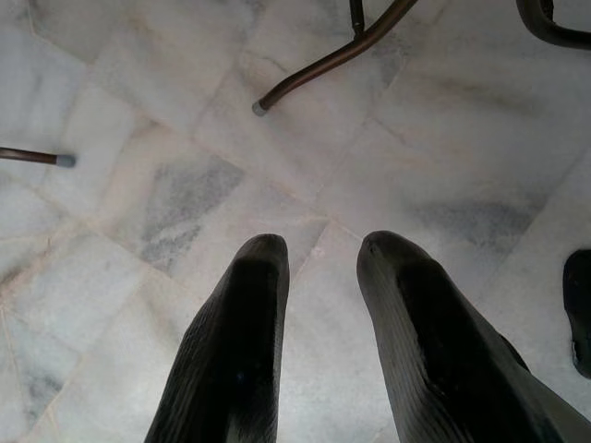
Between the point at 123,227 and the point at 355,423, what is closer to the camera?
the point at 355,423

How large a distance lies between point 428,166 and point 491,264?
18.9 centimetres

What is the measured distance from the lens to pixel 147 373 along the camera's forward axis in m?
0.711

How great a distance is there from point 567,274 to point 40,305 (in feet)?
3.188

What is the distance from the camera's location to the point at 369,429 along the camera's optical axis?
622mm

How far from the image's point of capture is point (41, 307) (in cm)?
76.5

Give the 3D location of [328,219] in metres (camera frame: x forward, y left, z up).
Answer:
(0.660, -0.051, 0.001)

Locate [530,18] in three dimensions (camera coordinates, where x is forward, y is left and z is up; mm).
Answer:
(450, -278, 241)

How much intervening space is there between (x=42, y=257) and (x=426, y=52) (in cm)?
84.6

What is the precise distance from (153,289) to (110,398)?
231 mm

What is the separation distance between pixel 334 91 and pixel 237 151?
20.7 centimetres

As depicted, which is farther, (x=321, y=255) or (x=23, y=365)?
(x=23, y=365)

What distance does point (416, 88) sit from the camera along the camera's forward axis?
0.646 m

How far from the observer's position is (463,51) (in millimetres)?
637

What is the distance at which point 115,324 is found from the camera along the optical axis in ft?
2.393

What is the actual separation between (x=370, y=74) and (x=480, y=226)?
0.321 m

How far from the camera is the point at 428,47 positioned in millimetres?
647

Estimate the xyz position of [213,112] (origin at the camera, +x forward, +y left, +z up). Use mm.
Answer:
(716, 162, 205)

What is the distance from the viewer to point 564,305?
584mm

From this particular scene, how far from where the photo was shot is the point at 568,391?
1.882 feet
